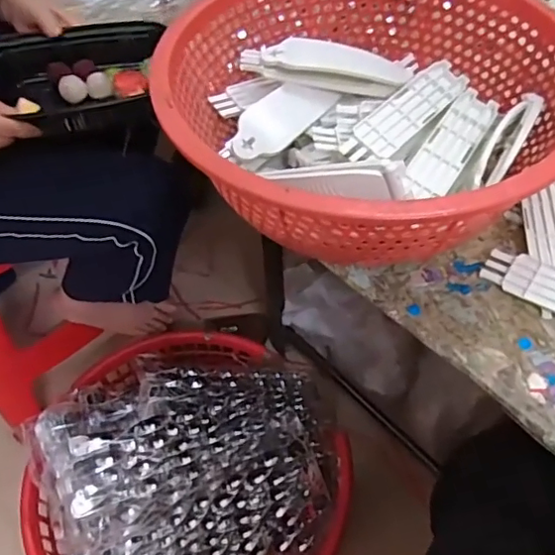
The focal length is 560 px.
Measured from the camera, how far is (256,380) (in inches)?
39.07

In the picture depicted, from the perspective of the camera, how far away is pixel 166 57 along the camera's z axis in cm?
50.6

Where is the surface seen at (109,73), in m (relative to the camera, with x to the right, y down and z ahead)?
(-0.209, -0.253, 0.707)

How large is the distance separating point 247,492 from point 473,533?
1.208 feet

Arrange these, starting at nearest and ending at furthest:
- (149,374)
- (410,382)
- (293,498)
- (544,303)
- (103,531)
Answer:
(544,303) → (103,531) → (293,498) → (149,374) → (410,382)

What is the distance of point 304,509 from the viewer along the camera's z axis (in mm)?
831

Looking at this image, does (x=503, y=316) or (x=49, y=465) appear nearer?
(x=503, y=316)

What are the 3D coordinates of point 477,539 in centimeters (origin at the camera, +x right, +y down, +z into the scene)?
(18.9, 24.8, 51.6)

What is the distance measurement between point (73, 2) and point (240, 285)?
2.454 feet

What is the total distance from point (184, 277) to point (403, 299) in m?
0.97

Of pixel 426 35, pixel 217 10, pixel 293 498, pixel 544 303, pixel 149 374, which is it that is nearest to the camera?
pixel 544 303

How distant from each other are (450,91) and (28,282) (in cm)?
119.8

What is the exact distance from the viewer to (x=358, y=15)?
0.66 metres

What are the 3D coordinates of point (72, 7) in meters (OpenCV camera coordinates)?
(-0.319, -0.421, 0.893)

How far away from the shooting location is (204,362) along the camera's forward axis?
103.6 cm

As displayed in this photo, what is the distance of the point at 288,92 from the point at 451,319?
0.28 meters

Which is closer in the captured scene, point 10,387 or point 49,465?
point 49,465

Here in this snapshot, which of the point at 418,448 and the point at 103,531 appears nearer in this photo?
the point at 103,531

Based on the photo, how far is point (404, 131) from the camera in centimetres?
49.7

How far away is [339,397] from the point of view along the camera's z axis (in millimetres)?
1127

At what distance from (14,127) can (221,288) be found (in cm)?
86.9

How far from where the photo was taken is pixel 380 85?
1.939 feet

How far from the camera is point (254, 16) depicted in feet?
2.05
